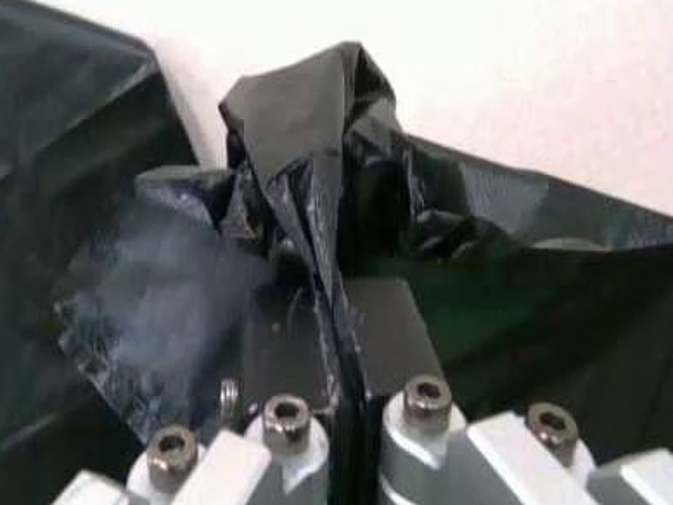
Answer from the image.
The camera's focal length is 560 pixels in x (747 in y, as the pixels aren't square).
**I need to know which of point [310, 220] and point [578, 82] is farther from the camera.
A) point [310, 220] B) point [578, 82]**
B) point [578, 82]

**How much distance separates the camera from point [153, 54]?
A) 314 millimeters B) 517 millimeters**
A) 314 millimeters

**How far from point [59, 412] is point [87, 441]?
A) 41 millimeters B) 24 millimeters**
B) 24 millimeters

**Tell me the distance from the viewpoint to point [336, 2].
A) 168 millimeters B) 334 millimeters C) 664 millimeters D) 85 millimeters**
B) 334 millimeters

